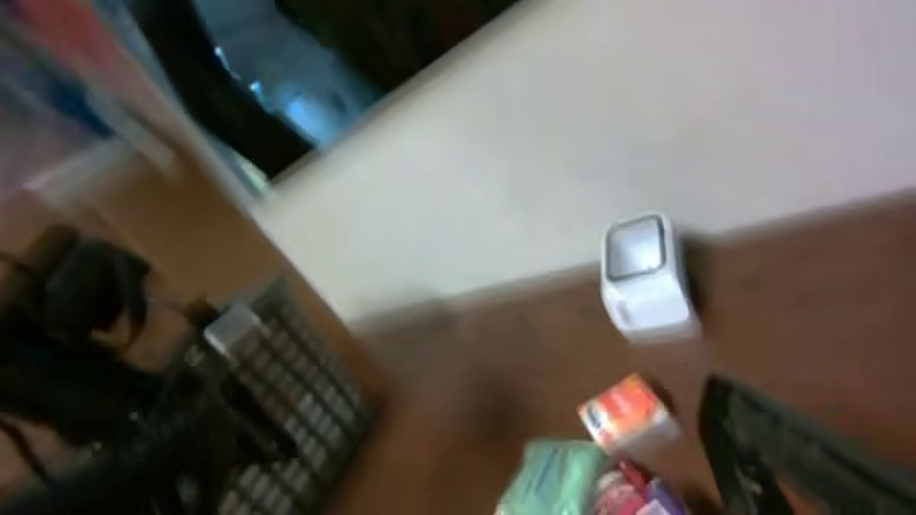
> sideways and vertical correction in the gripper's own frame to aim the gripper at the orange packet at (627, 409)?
6.3 inches right, then 9.4 inches down
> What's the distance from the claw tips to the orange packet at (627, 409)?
15.3 inches
